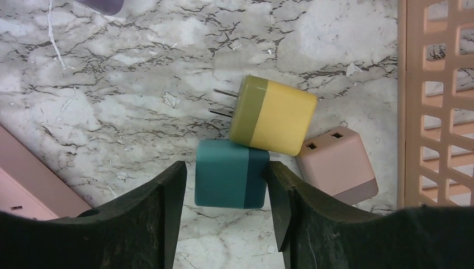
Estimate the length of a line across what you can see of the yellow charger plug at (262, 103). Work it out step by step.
Actual span: about 4.0 cm
Edges: (250, 146), (270, 80)
Span in pixels = sqrt((270 - 250)^2 + (146 - 80)^2) = 69 px
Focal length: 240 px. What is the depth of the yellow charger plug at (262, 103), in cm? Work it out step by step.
Distance = focal length * actual span / span in pixels = 240 * 4.0 / 69 = 13.9 cm
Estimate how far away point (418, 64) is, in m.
0.145
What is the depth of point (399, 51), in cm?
15.7
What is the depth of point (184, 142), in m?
0.172
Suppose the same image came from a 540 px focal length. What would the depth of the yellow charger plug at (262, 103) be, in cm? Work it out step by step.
Distance = focal length * actual span / span in pixels = 540 * 4.0 / 69 = 31.3 cm
